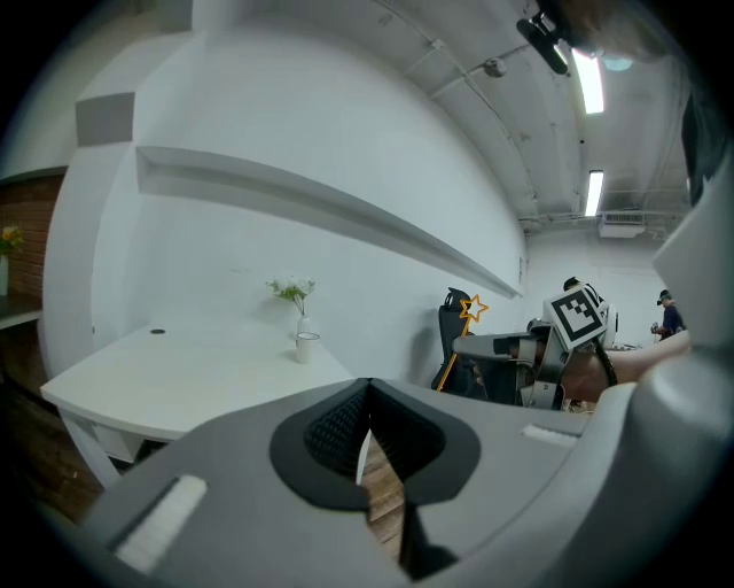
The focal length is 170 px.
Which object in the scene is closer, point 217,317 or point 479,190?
point 217,317

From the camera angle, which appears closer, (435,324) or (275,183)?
(275,183)

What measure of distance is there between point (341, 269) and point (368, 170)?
0.546 metres

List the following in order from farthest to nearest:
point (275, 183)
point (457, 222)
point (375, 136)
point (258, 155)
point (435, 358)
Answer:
1. point (435, 358)
2. point (457, 222)
3. point (375, 136)
4. point (275, 183)
5. point (258, 155)

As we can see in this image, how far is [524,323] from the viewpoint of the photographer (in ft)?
10.477

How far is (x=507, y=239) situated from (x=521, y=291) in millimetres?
1499

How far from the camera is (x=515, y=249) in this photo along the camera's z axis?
2573mm

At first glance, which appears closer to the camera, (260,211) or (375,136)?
(260,211)

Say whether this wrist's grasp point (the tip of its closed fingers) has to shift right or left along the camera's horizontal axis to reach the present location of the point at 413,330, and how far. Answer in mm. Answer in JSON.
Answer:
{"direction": "right", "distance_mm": 344}

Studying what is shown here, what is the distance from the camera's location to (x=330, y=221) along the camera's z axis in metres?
0.866

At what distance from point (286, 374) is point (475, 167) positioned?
256.5cm

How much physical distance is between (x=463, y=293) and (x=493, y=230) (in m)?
1.301

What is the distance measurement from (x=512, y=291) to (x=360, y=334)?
3227 millimetres

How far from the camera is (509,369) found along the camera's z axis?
0.588ft

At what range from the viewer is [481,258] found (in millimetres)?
1572

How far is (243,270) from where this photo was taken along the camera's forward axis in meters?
0.661

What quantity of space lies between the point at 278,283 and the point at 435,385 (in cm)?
116.0

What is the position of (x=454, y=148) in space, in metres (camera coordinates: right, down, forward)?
(0.872, -1.436, 1.317)

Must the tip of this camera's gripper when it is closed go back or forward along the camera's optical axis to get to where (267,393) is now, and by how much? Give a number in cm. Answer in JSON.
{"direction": "forward", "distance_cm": 23.1}

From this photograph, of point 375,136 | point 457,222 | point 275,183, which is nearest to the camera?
point 275,183

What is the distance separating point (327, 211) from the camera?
0.850m

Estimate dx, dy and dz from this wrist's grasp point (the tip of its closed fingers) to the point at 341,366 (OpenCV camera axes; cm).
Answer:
(-9.8, 20.4, 46.2)

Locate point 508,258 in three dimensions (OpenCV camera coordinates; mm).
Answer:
(2237, -537, 2265)

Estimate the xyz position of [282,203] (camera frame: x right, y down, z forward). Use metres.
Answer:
(-0.400, -0.424, 0.723)

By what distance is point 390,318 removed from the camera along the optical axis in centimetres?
113.3

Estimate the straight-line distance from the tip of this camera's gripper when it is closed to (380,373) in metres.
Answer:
1.130

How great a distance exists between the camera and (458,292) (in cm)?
119.3
